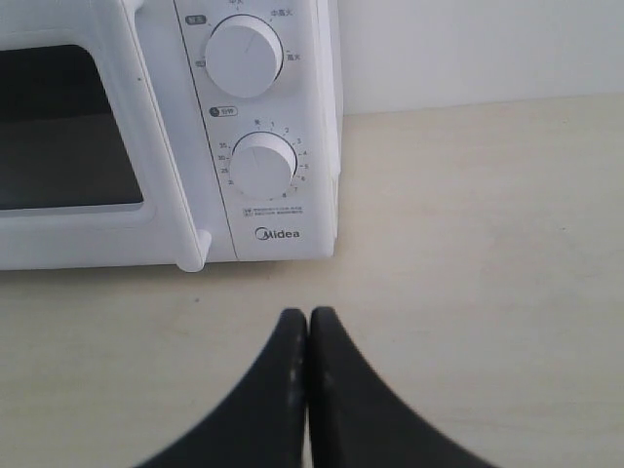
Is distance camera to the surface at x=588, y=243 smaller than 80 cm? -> Yep
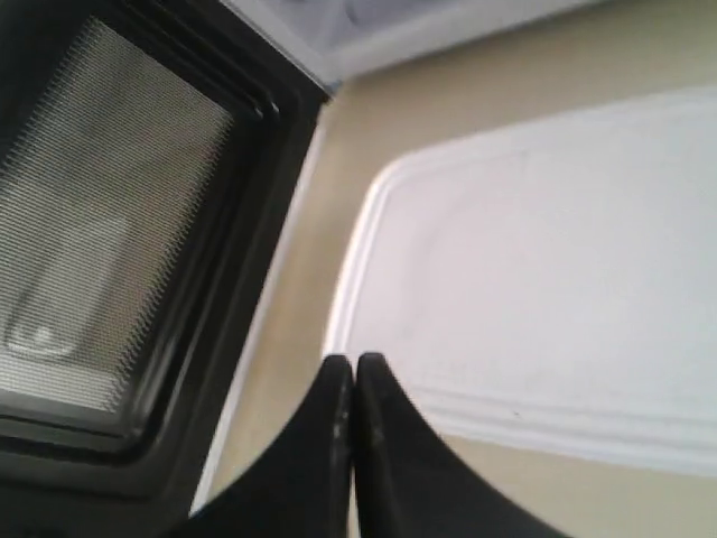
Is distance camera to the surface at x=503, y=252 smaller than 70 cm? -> Yep
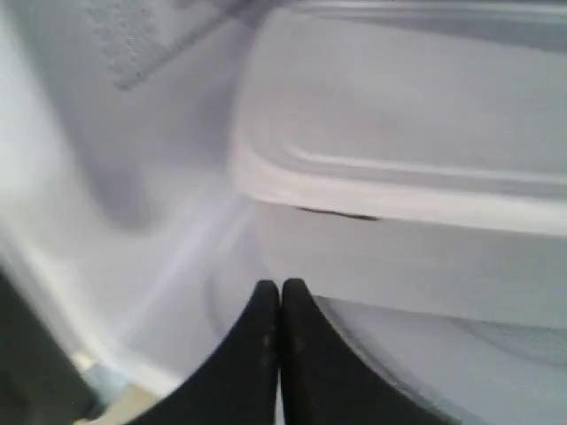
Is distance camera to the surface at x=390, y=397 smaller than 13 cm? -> Yep
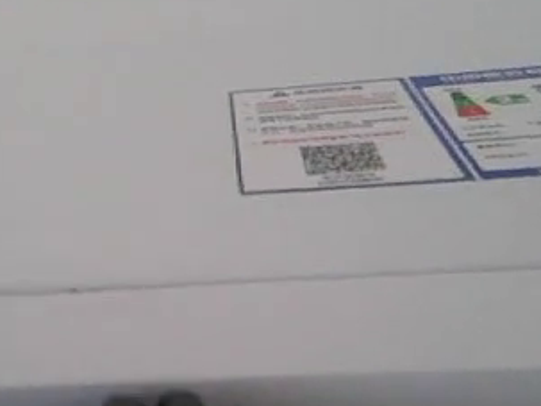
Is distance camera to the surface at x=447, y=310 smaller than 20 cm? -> Yep
